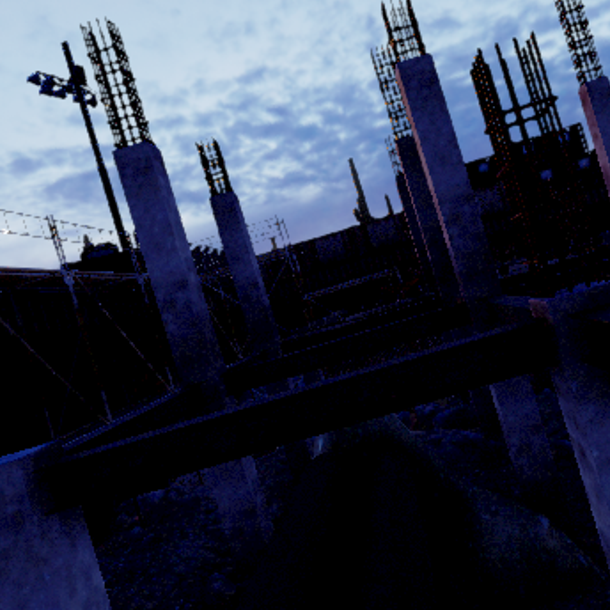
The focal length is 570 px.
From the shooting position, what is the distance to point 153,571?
11.8 metres

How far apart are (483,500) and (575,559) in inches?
64.4

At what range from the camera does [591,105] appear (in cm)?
1335

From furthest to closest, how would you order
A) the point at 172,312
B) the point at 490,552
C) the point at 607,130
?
the point at 607,130
the point at 172,312
the point at 490,552

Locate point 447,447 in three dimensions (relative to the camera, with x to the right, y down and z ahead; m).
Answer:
(3.96, 3.87, 15.19)

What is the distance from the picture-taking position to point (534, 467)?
9073 millimetres

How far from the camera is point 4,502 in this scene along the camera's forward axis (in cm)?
497

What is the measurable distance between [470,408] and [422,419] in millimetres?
4588

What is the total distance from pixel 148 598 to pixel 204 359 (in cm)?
437

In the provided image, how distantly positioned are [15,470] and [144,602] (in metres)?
6.62

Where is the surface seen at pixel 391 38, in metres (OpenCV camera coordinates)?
(1.53, -4.63, 9.56)

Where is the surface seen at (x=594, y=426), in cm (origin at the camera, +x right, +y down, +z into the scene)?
(228, 95, 420)

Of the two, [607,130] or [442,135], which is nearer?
[442,135]

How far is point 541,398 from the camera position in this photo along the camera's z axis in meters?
17.5

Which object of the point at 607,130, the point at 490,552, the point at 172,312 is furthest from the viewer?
the point at 607,130

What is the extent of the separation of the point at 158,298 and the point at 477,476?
834 cm

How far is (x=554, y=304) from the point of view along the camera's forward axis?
13.8 feet

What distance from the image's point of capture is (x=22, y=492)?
4.95 metres

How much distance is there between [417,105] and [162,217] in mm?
4671

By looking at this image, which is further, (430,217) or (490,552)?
(430,217)

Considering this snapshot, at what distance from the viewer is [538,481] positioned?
9.06 metres

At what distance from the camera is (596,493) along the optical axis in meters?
4.44

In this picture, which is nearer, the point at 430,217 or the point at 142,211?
the point at 142,211
